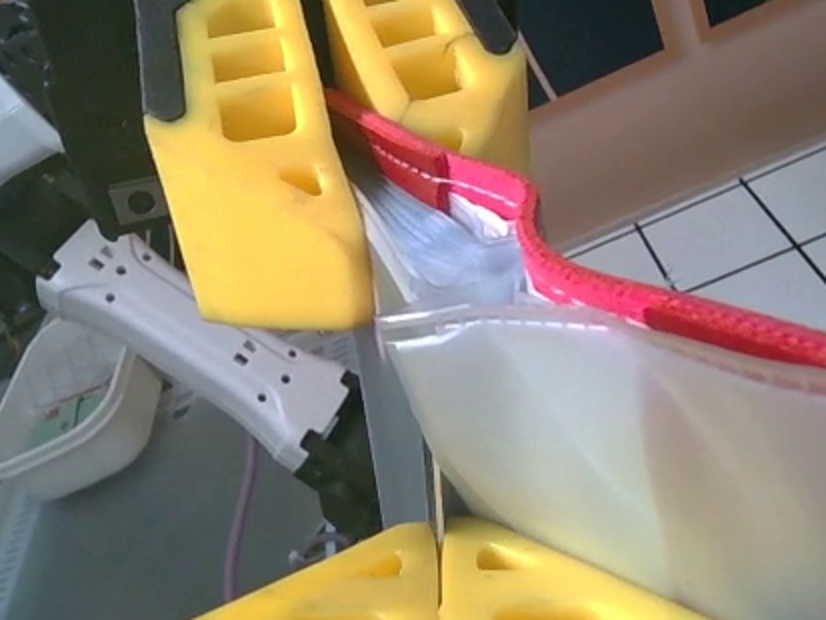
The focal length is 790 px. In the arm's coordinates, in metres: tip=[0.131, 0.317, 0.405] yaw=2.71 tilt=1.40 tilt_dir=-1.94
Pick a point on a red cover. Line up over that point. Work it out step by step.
Red cover: at (681, 311)
Spot straight below the gripper: below the image
Offset right in the image ≈ 0.035 m
Offset up in the image ≈ -0.009 m (measured in the arm's xy plane; from this camera angle, the point appears above the landing spot)
Image right, in the arm's axes = (cos(yaw), sin(yaw)) = (cos(2.71), sin(2.71)) = (-0.908, 0.418)
Image up, in the arm's axes = (-sin(yaw), cos(yaw)) = (-0.418, -0.908)
Move = offset right × image right + offset up × image up = 0.035 × (-0.908, 0.418) + (-0.009) × (-0.418, -0.908) = (-0.028, 0.023) m
Target = tip + move = (0.131, 0.317) + (-0.028, 0.023) = (0.103, 0.340) m
Distance to move = √((-0.028)² + 0.023²) = 0.036 m
Lined up before moving (within 0.02 m)? 0.036 ≥ 0.02, so no
